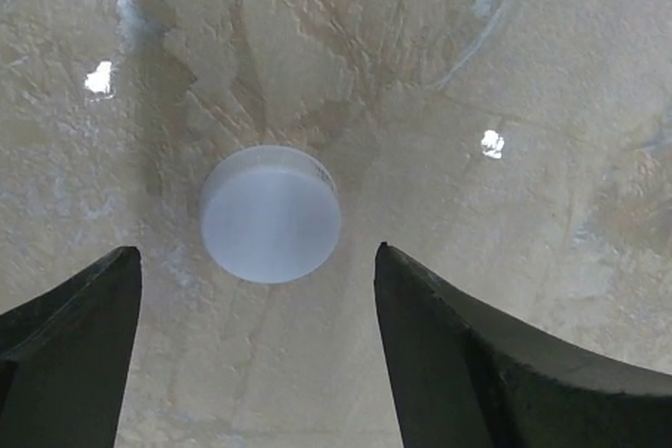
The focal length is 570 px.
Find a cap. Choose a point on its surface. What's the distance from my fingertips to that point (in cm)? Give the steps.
Where the fingertips would meet: pixel (255, 258), depth ≈ 14.9 cm
Cap: pixel (270, 213), depth ≈ 15.6 cm
Ahead = object depth - fingertip depth = 15.6 - 14.9 = 0.7 cm
Right of the fingertips ≈ 0.4 cm
Down from the fingertips ≈ -1.1 cm
Total distance = sqrt(ahead^2 + right^2 + down^2) = sqrt(0.7^2 + 0.4^2 + (-1.1)^2) = 1.4 cm
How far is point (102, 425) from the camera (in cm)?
11.5
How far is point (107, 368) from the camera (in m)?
0.12
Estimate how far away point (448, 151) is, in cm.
15.9
